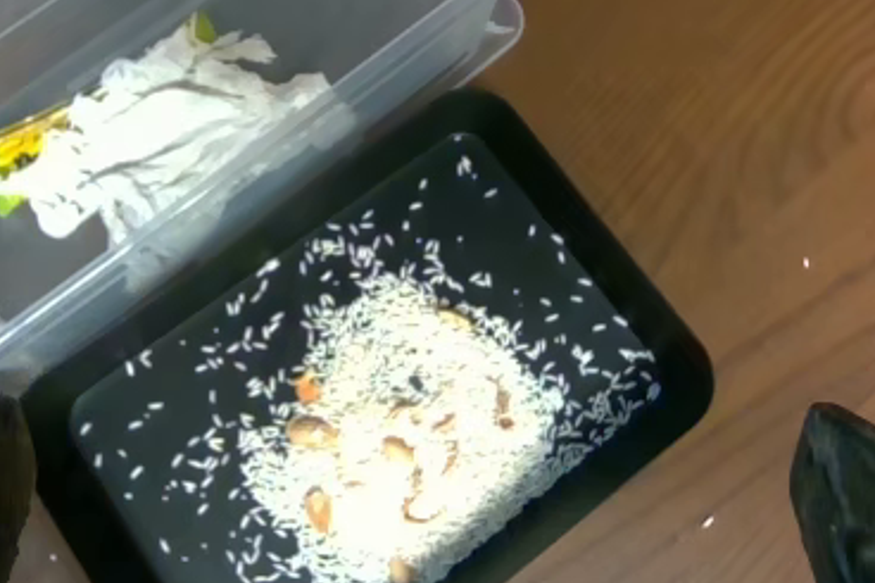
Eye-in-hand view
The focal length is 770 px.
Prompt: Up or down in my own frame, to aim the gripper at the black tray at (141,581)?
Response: down

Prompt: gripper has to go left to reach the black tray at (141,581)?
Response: yes

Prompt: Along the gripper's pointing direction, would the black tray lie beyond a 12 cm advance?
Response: yes

